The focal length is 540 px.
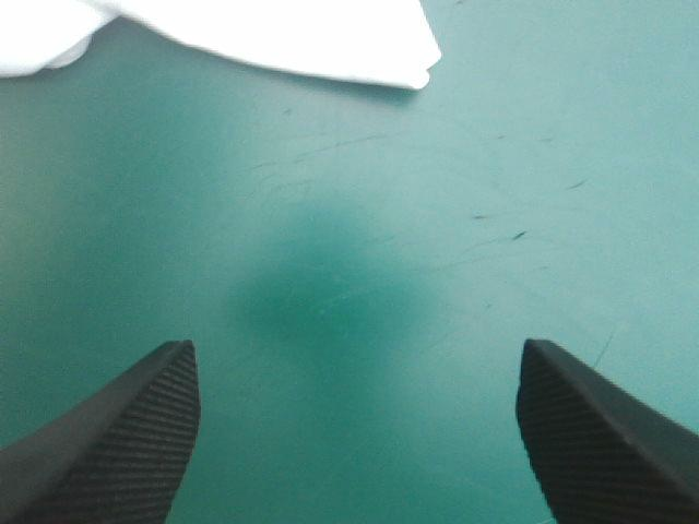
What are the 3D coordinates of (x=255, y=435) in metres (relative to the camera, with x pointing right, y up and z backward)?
(-0.039, -0.084, -0.229)

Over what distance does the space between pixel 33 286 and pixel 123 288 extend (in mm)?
36

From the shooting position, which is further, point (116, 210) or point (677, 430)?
point (116, 210)

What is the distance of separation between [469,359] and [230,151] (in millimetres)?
135

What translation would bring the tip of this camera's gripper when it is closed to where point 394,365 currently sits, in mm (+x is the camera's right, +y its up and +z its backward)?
(19, -23, -109)

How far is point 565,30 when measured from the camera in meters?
0.230

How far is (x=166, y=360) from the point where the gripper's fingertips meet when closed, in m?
0.041

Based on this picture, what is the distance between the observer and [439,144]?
22.9 cm

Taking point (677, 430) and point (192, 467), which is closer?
point (677, 430)

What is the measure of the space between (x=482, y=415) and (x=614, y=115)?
0.140m

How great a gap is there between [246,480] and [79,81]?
179 millimetres

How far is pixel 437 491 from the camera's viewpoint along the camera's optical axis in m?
0.233

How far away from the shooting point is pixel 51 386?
22.5cm

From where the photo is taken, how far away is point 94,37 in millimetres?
221

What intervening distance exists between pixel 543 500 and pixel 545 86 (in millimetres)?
178

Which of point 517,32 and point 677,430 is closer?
point 677,430

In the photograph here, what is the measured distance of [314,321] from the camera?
22.9 cm

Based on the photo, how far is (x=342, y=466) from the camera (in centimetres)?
23.1

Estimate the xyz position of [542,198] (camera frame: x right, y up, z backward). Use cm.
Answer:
(8.3, 1.6, -23.2)

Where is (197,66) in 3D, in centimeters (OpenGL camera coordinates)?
(-6.2, 7.0, -22.4)

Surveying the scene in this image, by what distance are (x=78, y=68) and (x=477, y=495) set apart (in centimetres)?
24.5

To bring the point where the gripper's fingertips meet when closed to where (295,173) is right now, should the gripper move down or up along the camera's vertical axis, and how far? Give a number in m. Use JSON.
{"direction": "up", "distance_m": 0.059}

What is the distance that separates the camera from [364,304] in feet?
0.754

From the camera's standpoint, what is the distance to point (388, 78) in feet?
0.718

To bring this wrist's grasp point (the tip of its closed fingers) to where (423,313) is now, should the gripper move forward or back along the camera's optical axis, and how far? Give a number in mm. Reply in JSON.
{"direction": "forward", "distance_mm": 109}
